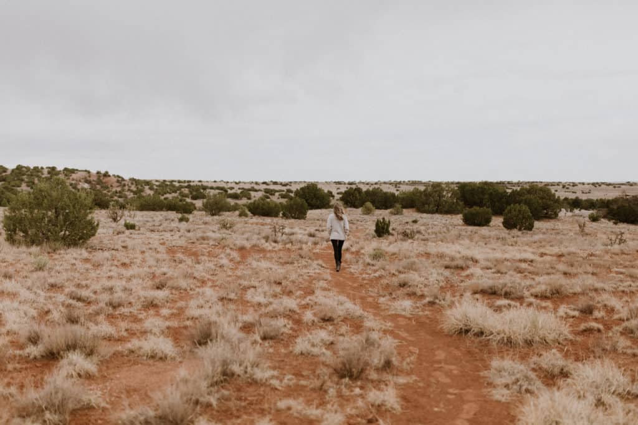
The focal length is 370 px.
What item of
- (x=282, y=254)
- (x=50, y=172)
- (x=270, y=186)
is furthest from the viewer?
(x=270, y=186)

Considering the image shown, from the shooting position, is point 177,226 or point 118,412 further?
point 177,226

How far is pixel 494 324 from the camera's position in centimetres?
664

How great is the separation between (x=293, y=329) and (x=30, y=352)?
4016 millimetres

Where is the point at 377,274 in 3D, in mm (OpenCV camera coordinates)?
(1890, 2001, 12125)

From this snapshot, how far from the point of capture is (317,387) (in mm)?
4801

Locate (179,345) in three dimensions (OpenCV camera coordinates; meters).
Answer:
(-2.24, 2.14, 6.01)

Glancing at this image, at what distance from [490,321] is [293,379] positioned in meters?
3.87

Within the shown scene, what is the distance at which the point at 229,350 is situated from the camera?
5270mm

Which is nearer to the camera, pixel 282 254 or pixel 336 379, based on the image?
pixel 336 379

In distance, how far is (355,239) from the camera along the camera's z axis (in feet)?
64.1

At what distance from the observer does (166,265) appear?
39.2 ft

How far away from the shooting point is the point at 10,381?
4.54 m

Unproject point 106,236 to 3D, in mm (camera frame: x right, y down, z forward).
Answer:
(-9617, 1098, 16891)

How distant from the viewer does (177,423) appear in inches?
148

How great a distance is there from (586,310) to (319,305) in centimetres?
574

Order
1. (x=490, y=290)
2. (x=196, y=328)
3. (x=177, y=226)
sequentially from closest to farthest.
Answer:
(x=196, y=328) < (x=490, y=290) < (x=177, y=226)

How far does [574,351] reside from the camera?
19.7 feet

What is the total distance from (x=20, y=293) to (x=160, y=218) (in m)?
18.5

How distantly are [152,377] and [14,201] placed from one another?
41.4 ft

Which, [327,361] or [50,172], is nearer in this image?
[327,361]

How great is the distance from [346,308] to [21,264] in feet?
29.9

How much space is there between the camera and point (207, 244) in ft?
55.1
